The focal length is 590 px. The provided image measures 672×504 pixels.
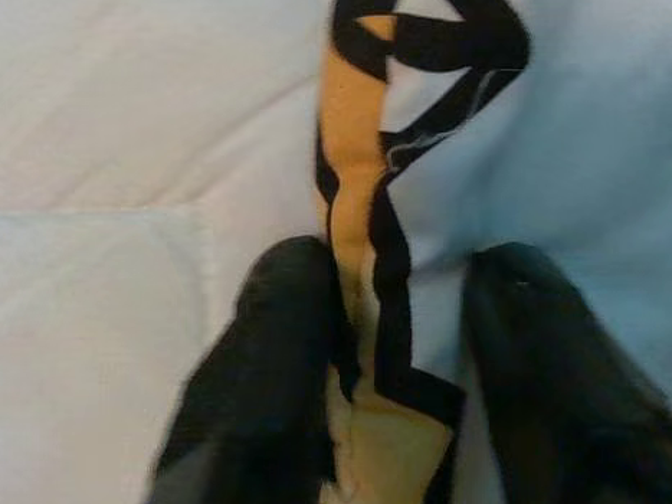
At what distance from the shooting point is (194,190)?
4.12 inches

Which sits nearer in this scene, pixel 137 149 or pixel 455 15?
pixel 455 15

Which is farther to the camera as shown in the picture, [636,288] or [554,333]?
[636,288]

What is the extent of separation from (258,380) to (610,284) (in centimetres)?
5.9

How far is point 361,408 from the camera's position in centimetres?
9.2

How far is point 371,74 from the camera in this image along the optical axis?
8.6 cm

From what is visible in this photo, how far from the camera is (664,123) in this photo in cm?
8.2

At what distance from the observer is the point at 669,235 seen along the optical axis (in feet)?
0.289

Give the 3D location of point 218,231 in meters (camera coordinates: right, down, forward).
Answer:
(-0.021, -0.004, 0.104)

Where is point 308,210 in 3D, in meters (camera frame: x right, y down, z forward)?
(-0.004, -0.007, 0.094)

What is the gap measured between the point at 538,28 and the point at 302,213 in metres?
0.044

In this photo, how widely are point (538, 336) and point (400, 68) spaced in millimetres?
42

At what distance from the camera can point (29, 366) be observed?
4.42 inches

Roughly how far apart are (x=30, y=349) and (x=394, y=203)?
7.6 centimetres

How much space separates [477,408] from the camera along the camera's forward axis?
0.292 ft

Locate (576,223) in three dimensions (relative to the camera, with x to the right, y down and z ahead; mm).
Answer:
(37, -4, 89)

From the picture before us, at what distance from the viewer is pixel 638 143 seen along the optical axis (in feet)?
0.274

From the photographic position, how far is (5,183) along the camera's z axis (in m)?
0.109

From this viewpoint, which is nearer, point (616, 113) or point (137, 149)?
point (616, 113)

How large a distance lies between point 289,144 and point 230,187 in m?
0.014

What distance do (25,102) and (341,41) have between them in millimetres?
60
